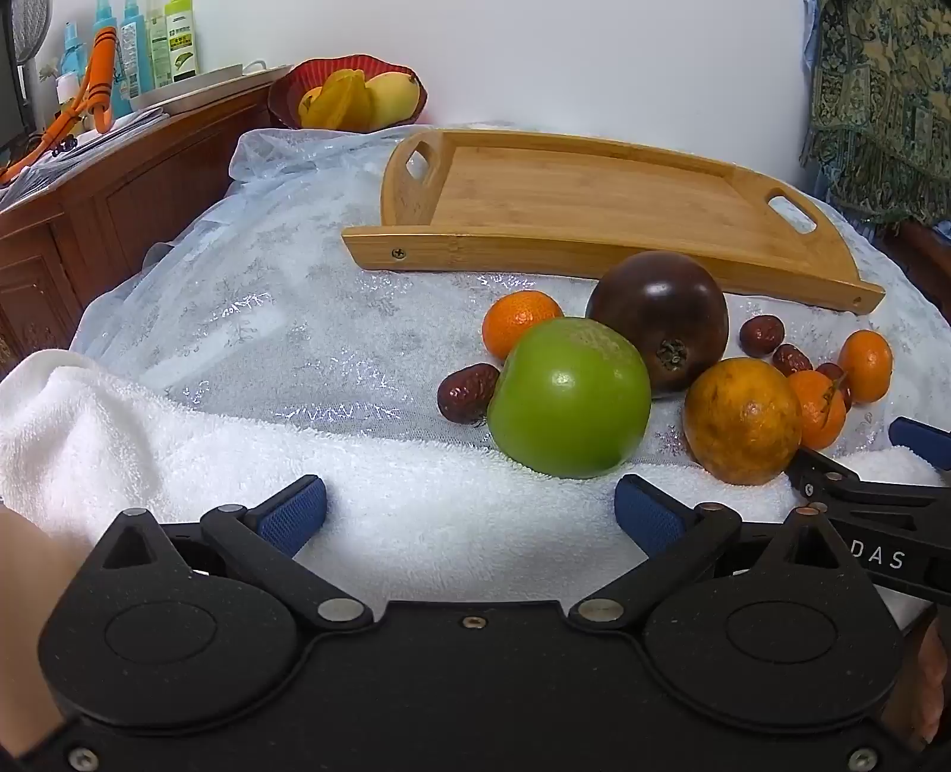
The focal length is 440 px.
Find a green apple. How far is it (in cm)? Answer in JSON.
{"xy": [569, 408], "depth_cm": 13.4}
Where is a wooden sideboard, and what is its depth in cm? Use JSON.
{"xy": [160, 173], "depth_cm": 32.0}
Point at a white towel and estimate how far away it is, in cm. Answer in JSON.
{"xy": [424, 521], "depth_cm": 13.9}
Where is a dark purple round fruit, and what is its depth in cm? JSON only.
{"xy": [661, 301], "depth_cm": 16.2}
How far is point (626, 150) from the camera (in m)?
0.41
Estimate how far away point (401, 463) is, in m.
0.15
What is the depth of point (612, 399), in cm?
13.4
